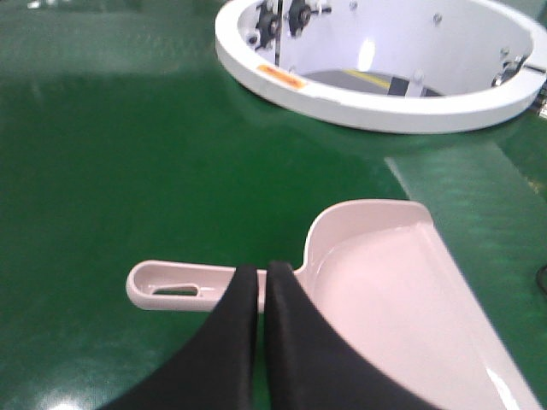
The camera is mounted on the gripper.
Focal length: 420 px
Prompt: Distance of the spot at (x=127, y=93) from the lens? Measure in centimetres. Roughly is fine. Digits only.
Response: 62

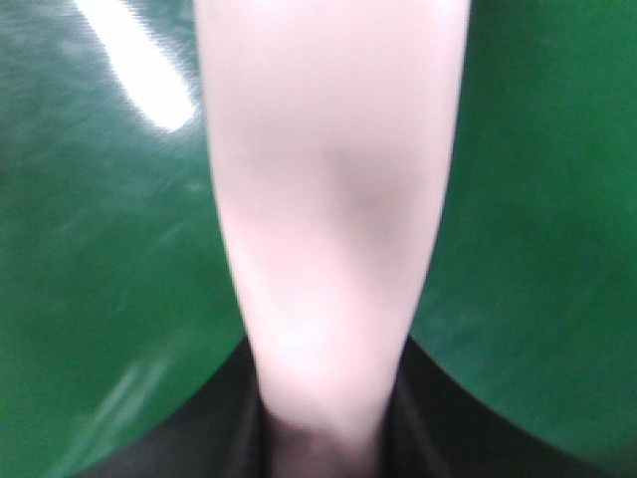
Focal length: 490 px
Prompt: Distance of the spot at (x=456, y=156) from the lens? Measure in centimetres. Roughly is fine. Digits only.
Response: 18

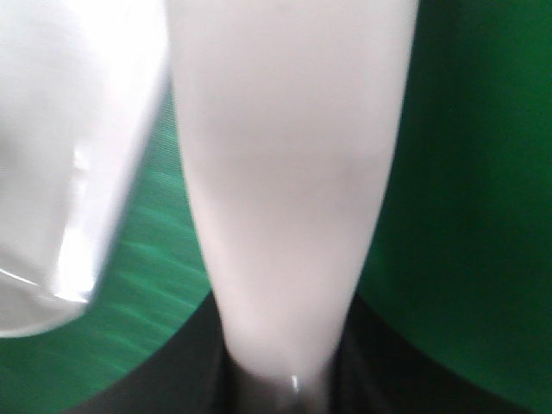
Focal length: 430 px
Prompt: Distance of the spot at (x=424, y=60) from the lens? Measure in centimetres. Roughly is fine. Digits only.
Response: 19

